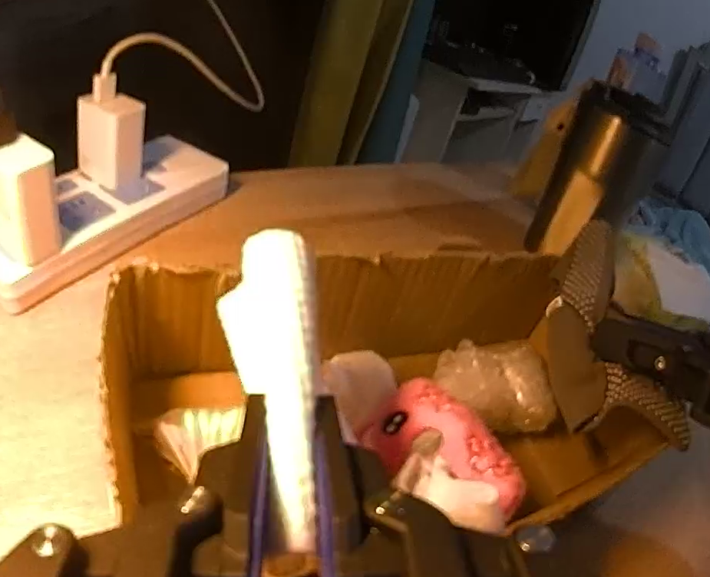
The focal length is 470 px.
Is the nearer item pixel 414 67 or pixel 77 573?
pixel 77 573

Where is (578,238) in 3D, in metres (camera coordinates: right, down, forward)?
(0.129, -0.028, 0.247)

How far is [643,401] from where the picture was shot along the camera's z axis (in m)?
0.178

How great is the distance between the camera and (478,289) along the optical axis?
252 millimetres

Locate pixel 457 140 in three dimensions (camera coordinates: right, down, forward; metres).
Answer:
(0.323, -0.452, 1.379)

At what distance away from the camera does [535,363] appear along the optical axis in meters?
0.238

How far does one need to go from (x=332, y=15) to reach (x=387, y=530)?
2.736 feet

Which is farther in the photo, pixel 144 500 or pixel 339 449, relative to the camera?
pixel 144 500

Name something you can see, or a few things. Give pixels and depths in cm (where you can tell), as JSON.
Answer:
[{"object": "pink plush toy", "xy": [444, 450], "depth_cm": 16.1}, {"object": "crumpled clear plastic bag", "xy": [496, 380]}, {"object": "folded white cloth", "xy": [278, 328], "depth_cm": 11.3}]

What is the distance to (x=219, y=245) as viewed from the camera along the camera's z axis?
30.1 centimetres

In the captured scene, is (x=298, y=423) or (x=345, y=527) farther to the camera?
(x=298, y=423)

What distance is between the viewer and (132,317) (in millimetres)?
172

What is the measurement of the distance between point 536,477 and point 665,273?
9.52 inches

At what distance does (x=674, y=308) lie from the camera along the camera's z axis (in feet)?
1.108

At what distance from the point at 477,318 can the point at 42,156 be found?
0.246 m

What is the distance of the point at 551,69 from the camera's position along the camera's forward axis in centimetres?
147.3

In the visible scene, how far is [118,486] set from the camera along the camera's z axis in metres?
0.108
